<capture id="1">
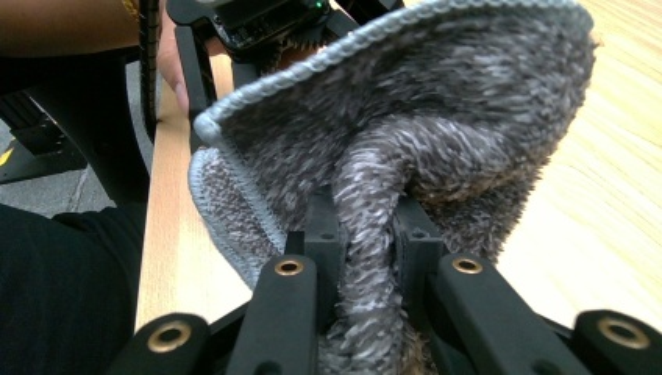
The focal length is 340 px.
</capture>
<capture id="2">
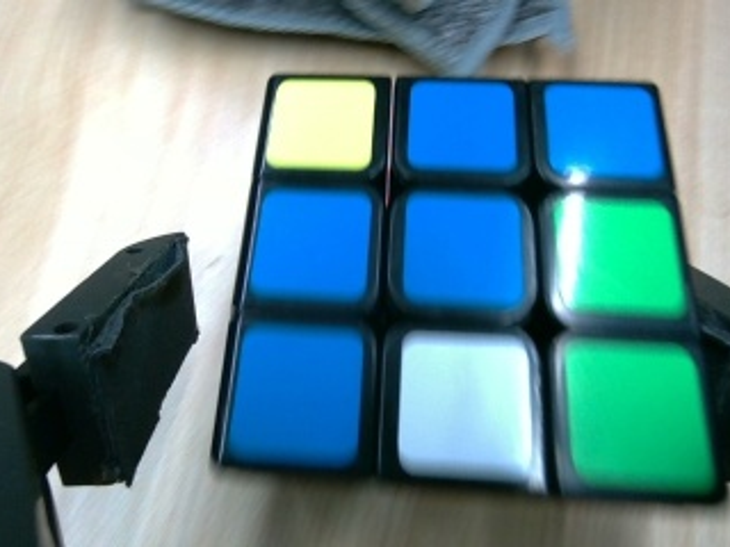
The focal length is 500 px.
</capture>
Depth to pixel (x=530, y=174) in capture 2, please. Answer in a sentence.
The distance between the lens and pixel (x=530, y=174) in capture 2 is 6.2 cm.

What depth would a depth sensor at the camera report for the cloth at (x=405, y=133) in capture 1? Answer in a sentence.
The cloth at (x=405, y=133) in capture 1 lies at roughly 8.9 cm from the camera.

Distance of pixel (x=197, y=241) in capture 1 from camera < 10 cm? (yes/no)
No

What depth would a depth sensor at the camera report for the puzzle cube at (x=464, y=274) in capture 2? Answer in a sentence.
The puzzle cube at (x=464, y=274) in capture 2 has a depth from the camera of 5.6 cm.

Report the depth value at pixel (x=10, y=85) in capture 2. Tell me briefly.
The depth of pixel (x=10, y=85) in capture 2 is 14.8 cm.

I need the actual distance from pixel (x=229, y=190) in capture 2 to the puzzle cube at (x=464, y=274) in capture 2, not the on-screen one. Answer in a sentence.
Pixel (x=229, y=190) in capture 2 and the puzzle cube at (x=464, y=274) in capture 2 sit about 9.2 cm from each other.

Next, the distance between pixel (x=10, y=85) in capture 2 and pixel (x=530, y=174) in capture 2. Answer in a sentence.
From pixel (x=10, y=85) in capture 2 to pixel (x=530, y=174) in capture 2 it is 16.2 cm.

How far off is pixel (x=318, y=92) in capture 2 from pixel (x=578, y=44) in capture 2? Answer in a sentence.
The Euclidean distance from pixel (x=578, y=44) in capture 2 to pixel (x=318, y=92) in capture 2 measures 11.3 cm.

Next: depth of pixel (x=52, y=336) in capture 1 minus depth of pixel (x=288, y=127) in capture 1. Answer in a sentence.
Behind pixel (x=288, y=127) in capture 1, at a greater camera distance, sits pixel (x=52, y=336) in capture 1, by 9.7 cm.

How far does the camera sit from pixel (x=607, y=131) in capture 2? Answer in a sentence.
Measured from the camera, pixel (x=607, y=131) in capture 2 is 6.3 cm away.

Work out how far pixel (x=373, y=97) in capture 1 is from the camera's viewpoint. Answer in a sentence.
The estimated depth of pixel (x=373, y=97) in capture 1 from the camera is 8.8 cm.

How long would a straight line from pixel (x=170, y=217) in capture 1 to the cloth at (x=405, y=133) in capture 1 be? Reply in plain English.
Straight-line distance, pixel (x=170, y=217) in capture 1 to the cloth at (x=405, y=133) in capture 1: 18.6 cm.

